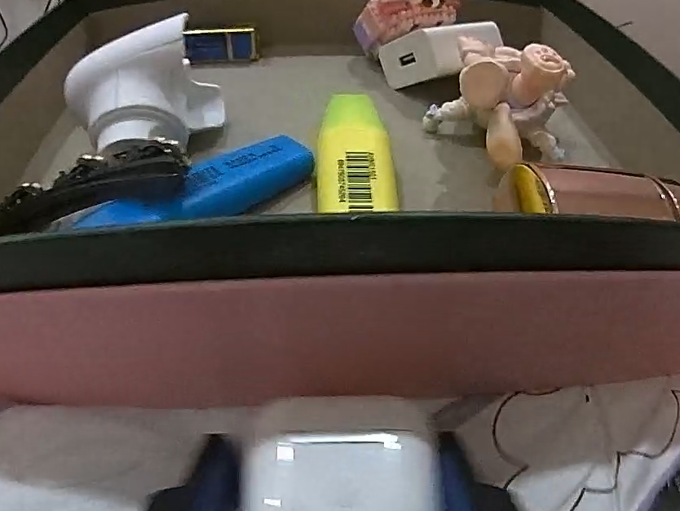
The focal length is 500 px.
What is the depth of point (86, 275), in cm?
8.9
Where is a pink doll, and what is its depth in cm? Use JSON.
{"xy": [510, 96], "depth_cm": 15.3}
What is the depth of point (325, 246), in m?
0.088
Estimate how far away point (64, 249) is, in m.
0.085
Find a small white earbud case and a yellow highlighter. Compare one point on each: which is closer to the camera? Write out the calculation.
Small white earbud case: pixel (340, 489), depth: about 9.6 cm
Yellow highlighter: pixel (356, 158), depth: about 16.0 cm
Comparison: 9.6 < 16.0
Closer to the camera: small white earbud case
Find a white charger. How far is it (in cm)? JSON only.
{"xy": [439, 55], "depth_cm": 19.6}
